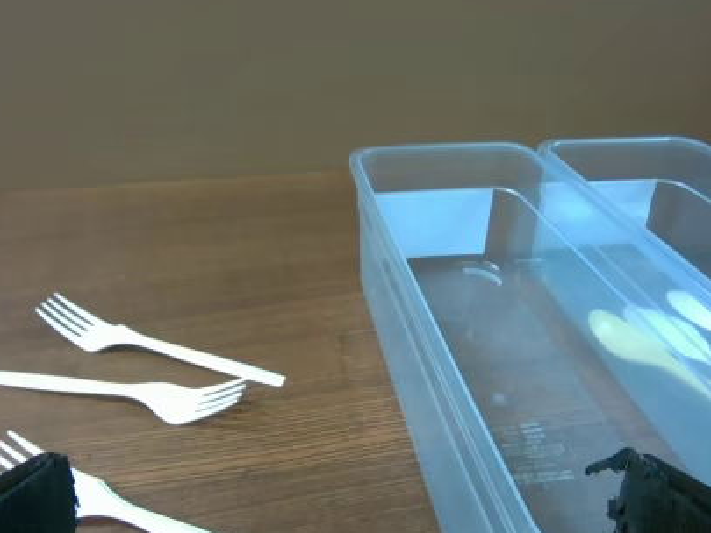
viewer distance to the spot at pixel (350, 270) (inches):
17.5
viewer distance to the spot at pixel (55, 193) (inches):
21.7
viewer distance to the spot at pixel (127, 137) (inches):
21.9
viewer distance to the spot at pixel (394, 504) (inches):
10.6
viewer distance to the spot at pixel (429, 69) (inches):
22.8
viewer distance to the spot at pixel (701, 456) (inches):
11.3
